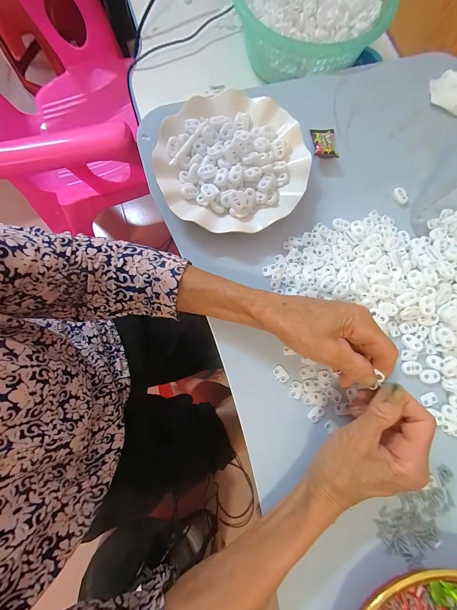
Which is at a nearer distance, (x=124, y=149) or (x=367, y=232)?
(x=367, y=232)

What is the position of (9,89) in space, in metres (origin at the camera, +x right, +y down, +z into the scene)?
(-0.939, -0.923, 1.114)

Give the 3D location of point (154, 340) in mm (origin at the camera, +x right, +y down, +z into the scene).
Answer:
(-148, 72, 507)

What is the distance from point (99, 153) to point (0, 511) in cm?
54.1

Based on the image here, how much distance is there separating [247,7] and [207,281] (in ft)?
1.49

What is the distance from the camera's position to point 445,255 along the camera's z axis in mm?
303

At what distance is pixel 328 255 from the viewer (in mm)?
313

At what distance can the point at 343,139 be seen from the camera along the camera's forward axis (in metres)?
0.36

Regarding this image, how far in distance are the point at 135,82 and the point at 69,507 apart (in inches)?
27.44

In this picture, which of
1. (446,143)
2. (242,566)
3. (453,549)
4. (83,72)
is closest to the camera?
(242,566)

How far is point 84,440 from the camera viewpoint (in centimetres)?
28.5

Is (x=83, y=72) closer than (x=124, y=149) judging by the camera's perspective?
No

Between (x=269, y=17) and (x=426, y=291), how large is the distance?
0.46 metres

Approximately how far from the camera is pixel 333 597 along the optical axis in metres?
0.24

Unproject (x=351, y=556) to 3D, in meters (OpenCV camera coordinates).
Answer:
(0.122, 0.250, 0.249)

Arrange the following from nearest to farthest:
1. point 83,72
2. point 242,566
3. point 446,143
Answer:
point 242,566, point 446,143, point 83,72

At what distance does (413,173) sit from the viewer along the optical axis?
0.35 m

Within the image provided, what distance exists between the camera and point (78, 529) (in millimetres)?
260

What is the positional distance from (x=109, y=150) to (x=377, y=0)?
1.608 ft

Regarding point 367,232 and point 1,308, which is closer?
point 1,308

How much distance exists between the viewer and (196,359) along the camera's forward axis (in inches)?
21.56

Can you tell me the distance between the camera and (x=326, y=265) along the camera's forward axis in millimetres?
309

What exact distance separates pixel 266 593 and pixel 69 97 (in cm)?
121.6
